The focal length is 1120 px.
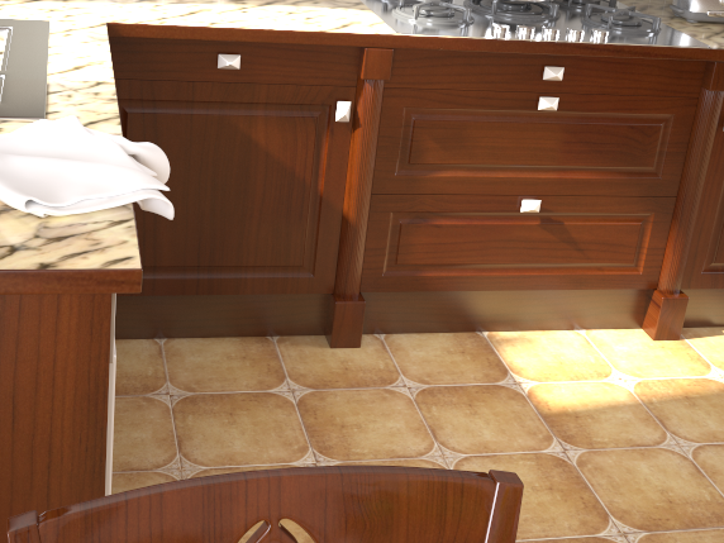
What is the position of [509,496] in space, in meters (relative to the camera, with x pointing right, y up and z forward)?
(0.10, -0.15, 0.78)

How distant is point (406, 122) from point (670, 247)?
0.83 m

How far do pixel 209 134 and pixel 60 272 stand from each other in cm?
133

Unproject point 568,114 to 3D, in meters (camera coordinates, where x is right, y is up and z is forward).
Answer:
(0.51, 0.39, 2.78)

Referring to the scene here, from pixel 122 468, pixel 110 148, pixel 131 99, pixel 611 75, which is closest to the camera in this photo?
pixel 110 148

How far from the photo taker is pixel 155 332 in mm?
2781

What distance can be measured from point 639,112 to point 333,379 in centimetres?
102

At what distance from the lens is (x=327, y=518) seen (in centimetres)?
77

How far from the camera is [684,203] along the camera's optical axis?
9.66 feet

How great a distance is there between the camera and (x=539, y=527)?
230 centimetres

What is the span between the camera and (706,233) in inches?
119

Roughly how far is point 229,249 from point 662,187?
114 centimetres

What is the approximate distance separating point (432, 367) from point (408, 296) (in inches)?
8.1

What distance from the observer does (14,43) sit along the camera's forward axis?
2101mm

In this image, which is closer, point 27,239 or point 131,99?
point 27,239

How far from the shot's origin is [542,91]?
2.72 metres

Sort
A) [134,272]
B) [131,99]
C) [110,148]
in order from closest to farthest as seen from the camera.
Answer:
[134,272] < [110,148] < [131,99]

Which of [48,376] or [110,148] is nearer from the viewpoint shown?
[48,376]

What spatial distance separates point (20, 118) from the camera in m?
1.72

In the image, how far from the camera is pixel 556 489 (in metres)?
2.42

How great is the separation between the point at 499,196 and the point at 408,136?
299 millimetres

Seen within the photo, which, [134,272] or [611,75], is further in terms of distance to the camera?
[611,75]

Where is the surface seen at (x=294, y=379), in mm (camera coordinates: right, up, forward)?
(-162, -254, 2694)
